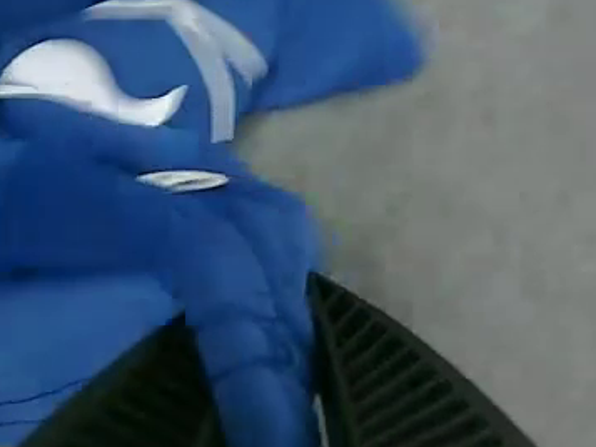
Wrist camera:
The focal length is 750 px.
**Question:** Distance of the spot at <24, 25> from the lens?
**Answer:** 26.4cm

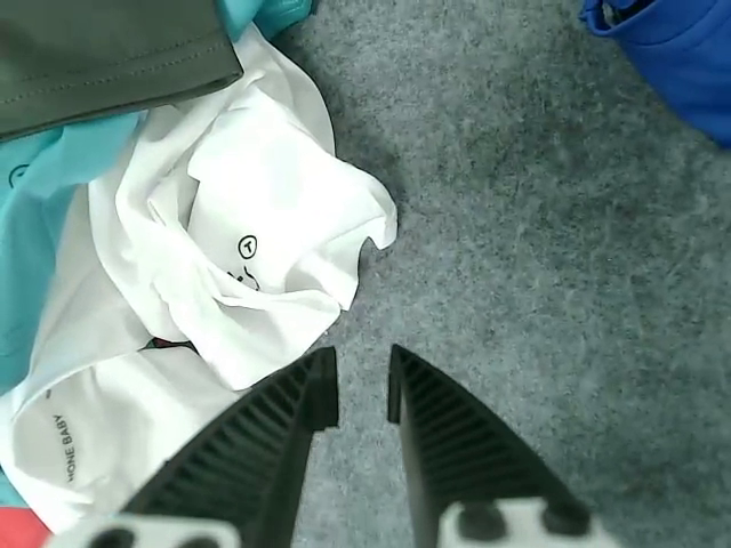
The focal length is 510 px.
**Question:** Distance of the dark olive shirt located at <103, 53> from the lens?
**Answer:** 19.0cm

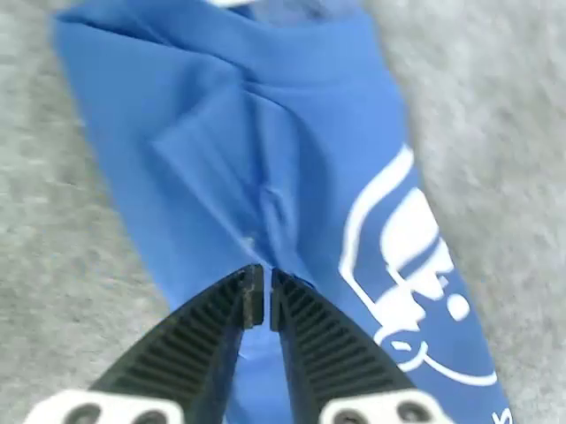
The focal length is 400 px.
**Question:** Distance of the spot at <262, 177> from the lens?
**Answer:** 15.9cm

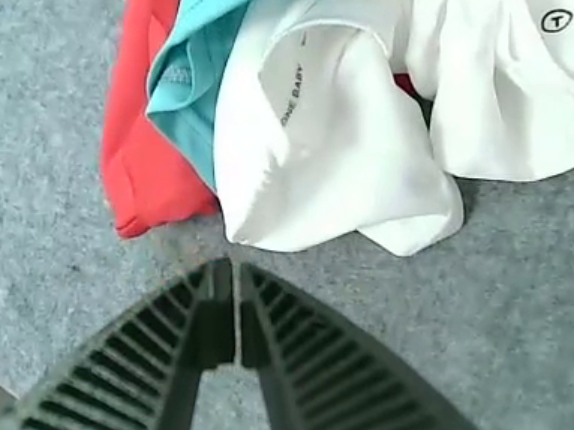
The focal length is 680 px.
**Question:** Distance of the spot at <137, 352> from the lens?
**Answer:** 10.5cm

